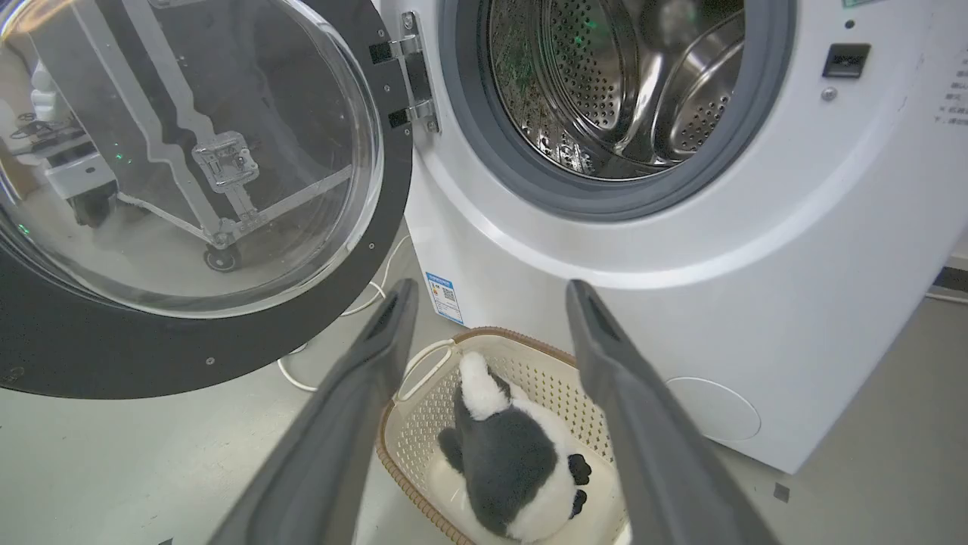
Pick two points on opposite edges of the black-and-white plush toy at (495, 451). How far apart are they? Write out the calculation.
Real span ≈ 14.0 cm
Edges: (459, 472), (557, 416)
Span in pixels = √((557 - 459)² + (472 - 416)²) = 113 px
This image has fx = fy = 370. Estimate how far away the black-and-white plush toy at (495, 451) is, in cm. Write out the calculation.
Distance = focal length × real span / span in pixels = 370 × 14.0 / 113 = 45.8 cm
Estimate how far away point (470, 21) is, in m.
0.42
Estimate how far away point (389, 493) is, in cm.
53.2
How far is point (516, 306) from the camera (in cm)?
58.3
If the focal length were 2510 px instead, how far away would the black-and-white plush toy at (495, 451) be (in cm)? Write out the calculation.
Distance = focal length × real span / span in pixels = 2510 × 14.0 / 113 = 311.0 cm
